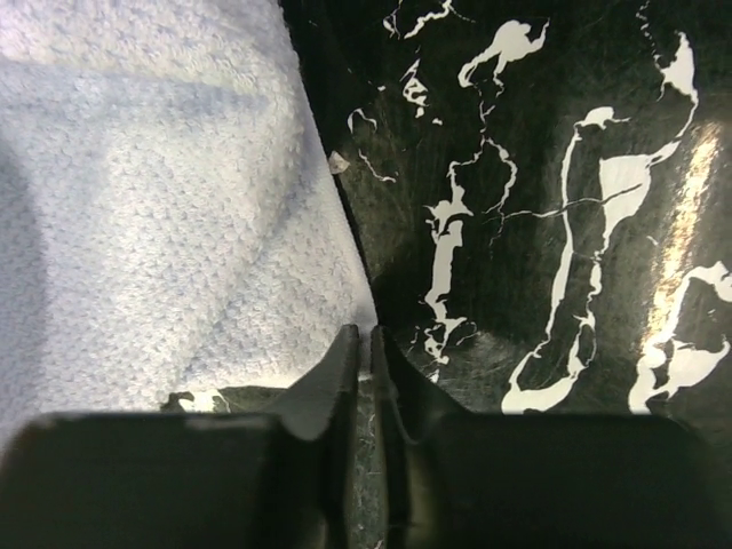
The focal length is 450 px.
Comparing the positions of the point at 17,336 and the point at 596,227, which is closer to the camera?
the point at 596,227

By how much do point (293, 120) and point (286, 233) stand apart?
0.03 metres

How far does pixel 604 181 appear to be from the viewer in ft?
0.40

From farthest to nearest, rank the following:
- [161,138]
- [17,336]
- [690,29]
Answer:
[17,336] > [161,138] > [690,29]

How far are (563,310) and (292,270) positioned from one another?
0.280ft

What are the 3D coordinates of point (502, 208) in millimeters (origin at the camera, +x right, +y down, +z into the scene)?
(38, -20, 129)

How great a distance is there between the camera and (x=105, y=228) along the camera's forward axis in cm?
14.3

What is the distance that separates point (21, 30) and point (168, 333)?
9.7 centimetres

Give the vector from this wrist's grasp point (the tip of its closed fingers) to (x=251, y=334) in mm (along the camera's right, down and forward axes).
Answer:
(-39, -1, 2)

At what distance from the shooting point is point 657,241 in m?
0.12

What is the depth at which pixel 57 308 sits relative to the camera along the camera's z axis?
15.5 cm

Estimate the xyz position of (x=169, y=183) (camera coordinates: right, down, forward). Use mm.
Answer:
(-60, -29, 134)

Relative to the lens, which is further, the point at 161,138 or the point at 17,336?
the point at 17,336

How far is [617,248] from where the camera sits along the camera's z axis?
5.01 inches

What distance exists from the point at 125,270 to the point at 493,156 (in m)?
0.12

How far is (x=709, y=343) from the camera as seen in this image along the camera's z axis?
0.13m

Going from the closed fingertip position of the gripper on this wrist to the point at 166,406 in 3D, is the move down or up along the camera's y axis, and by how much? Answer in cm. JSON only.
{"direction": "down", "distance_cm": 3.3}

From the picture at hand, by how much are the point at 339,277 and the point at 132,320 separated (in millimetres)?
73

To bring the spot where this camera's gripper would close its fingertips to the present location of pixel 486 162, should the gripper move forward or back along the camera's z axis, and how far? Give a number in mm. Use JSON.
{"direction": "back", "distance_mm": 24}

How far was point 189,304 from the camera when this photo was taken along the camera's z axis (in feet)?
0.48

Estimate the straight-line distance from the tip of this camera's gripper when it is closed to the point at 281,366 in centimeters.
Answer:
3.1

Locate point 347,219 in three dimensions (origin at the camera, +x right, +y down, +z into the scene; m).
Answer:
(-0.007, -0.019, 0.139)

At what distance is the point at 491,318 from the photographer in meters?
0.14

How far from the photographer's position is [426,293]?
0.14 metres

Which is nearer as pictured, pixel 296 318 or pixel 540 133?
pixel 540 133

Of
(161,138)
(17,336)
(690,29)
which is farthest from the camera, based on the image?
(17,336)

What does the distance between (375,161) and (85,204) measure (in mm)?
94
